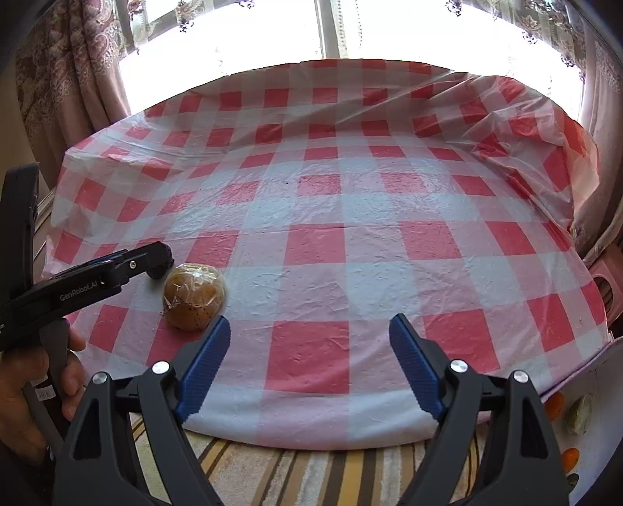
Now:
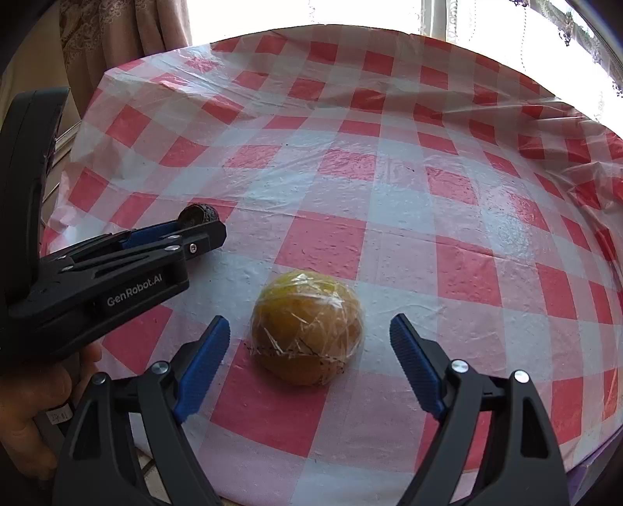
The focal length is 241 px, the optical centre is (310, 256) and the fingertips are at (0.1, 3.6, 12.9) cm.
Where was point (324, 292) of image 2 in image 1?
[192, 270]
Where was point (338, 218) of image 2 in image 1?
[222, 232]
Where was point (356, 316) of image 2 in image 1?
[211, 282]
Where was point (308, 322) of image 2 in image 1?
[180, 286]
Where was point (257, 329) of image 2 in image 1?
[163, 300]
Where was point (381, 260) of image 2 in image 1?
[245, 251]
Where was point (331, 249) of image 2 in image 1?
[215, 252]
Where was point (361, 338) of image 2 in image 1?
[218, 296]
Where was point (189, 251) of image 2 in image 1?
[129, 267]
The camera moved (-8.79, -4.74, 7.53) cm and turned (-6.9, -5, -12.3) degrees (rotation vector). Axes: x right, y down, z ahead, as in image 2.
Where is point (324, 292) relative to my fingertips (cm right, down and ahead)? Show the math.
In image 1: (192, 270)
Lens distortion: too large to triangulate
Depth ≈ 11.4 cm
Right of the camera = (x − centre x) × depth ÷ focal length = (324 − 310) × 11.4 ÷ 241 = 0.7 cm
Down from the camera = (y − centre y) × depth ÷ focal length = (292 − 256) × 11.4 ÷ 241 = 1.7 cm
Offset = (right, down, depth) − fingertips = (0.7, 1.7, 11.4) − (0.1, 3.6, 12.9) = (0.6, -1.9, -1.5) cm
Between the fingers? no
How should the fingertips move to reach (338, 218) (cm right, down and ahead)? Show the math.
In image 1: (222, 232)
Lens distortion: too large to triangulate
Depth ≈ 18.7 cm
Right of the camera = (x − centre x) × depth ÷ focal length = (338 − 310) × 18.7 ÷ 241 = 2.2 cm
Down from the camera = (y − centre y) × depth ÷ focal length = (218 − 256) × 18.7 ÷ 241 = -2.9 cm
Offset = (right, down, depth) − fingertips = (2.2, -2.9, 18.7) − (0.1, 3.6, 12.9) = (2.1, -6.5, 5.8) cm
Between the fingers? no
